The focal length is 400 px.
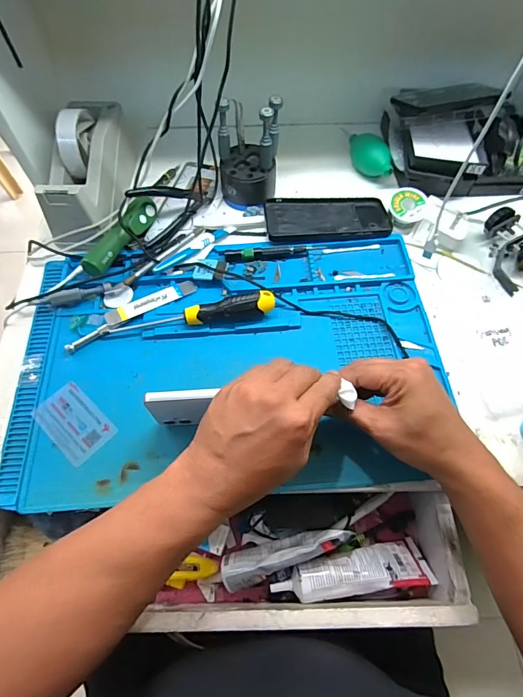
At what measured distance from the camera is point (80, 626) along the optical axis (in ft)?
0.887

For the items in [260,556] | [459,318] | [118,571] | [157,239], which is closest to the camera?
[118,571]

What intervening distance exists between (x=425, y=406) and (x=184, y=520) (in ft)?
0.691

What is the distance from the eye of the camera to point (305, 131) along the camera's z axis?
0.672 metres

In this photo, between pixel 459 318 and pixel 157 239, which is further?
pixel 157 239

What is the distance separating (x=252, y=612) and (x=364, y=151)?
60.2 centimetres

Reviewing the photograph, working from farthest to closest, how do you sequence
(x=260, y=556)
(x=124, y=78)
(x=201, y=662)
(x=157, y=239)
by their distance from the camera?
1. (x=124, y=78)
2. (x=157, y=239)
3. (x=260, y=556)
4. (x=201, y=662)

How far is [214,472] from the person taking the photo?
0.296 metres

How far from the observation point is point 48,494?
0.396 m

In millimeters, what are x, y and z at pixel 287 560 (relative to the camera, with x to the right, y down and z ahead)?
(26, 217, 407)

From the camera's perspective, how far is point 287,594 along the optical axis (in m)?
0.439

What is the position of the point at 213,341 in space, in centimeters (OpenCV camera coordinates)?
(-5.6, -0.8, 47.2)

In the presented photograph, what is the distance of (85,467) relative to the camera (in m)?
0.408

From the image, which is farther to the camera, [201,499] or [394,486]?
[394,486]

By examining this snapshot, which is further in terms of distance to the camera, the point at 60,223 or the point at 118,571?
the point at 60,223

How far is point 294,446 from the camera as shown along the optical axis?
290mm

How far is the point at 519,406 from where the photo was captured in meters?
0.436

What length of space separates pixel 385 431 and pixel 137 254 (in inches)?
15.21

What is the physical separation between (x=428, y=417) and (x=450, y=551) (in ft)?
0.552

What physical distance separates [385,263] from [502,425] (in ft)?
0.796

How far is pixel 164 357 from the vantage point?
0.465 m

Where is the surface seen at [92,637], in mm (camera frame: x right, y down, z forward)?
(-117, 201, 277)

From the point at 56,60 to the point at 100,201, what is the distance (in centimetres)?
25.7
